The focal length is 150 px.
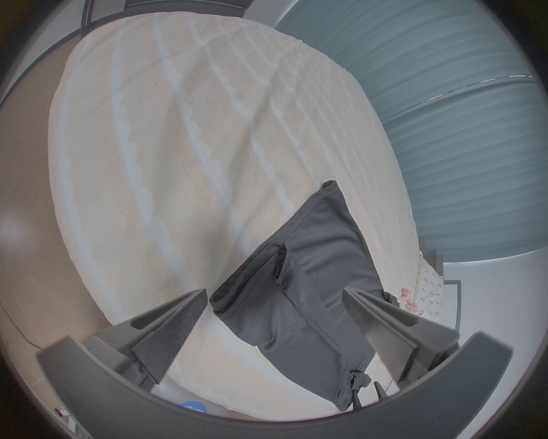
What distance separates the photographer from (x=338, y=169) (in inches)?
11.30

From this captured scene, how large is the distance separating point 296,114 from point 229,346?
0.366 metres

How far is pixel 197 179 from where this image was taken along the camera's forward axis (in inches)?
5.37

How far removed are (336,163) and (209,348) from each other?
365mm

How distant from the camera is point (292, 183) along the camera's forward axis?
0.207 metres

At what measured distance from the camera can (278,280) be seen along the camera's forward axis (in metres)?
0.165

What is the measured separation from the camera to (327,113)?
1.031 feet

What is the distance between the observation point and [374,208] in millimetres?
379

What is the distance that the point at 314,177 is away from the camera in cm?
23.8

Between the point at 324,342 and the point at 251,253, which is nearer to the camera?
the point at 251,253

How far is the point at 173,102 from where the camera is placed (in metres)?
0.122

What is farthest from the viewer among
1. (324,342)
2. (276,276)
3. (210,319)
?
(324,342)

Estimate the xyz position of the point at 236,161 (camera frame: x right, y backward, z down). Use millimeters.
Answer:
(-43, -162, -67)

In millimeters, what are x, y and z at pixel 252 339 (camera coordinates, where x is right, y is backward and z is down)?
(-24, -138, 136)

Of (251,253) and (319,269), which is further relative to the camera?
(319,269)

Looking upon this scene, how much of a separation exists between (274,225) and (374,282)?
33.2 centimetres

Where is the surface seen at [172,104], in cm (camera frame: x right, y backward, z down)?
(-11.6, -12.3, -13.1)

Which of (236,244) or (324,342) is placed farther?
(324,342)

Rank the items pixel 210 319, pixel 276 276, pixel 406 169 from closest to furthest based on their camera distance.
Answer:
pixel 210 319
pixel 276 276
pixel 406 169

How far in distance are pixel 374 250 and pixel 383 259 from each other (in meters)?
0.090

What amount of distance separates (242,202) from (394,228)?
623 mm

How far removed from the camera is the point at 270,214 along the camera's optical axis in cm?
18.1

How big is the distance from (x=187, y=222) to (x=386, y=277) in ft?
1.791
